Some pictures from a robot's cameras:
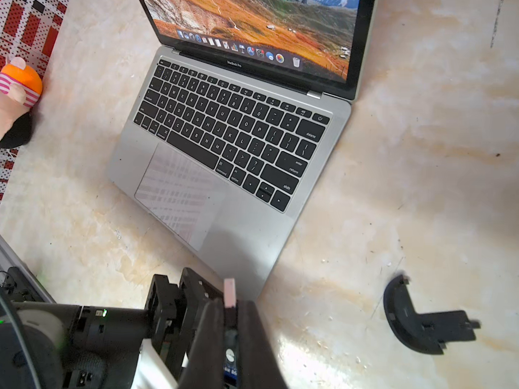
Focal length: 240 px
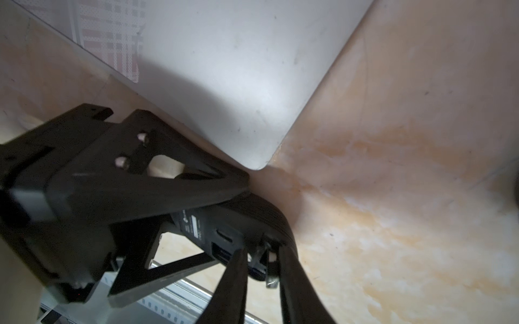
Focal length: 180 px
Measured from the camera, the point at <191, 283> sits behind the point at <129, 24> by 124 mm.
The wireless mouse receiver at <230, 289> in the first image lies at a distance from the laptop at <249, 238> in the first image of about 166 mm.
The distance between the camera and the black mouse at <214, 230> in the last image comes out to 111 mm.
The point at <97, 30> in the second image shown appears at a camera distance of 98 mm.
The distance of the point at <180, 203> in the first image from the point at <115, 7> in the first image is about 409 mm.
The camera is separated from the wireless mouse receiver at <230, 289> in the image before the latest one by 98 mm.
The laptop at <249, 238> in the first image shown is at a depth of 263 mm.
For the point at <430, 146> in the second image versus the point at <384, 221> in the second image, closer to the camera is the point at <430, 146> in the second image.
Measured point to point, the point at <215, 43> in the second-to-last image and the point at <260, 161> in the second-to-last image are 148 mm apart.
